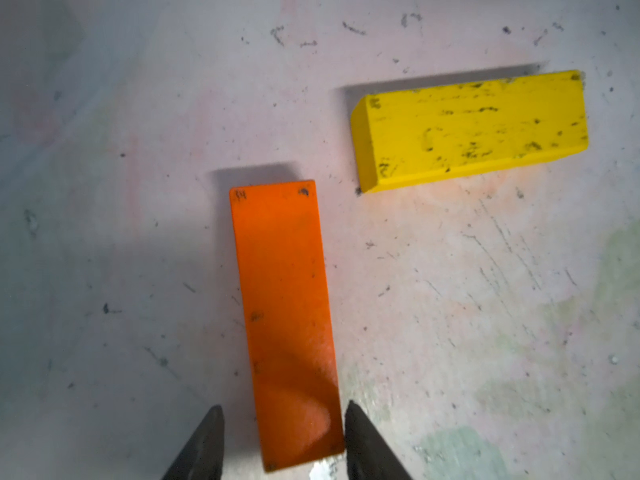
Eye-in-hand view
**Question:** What would a ruler say the yellow block at x=469, y=129 is, lengthwise? Give it in millimetres. No need to be exact.
**Answer:** Lengthwise, the yellow block at x=469, y=129 comes in at around 89 mm.

**Question:** distance camera the orange building block at x=281, y=311
Give it in millimetres. No need to be exact.
**Answer:** The orange building block at x=281, y=311 is at a depth of 84 mm.

